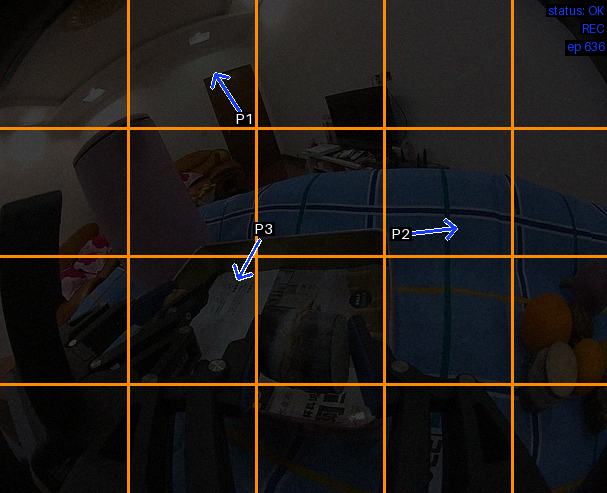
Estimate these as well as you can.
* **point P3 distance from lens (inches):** 10.1
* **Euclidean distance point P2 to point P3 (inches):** 9.2
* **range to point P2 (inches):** 7.3
